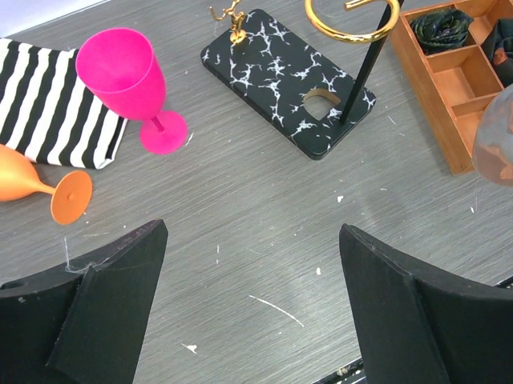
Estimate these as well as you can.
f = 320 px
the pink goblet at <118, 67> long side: 179 millimeters.
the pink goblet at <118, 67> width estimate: 72 millimeters.
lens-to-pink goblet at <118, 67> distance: 375 millimeters.
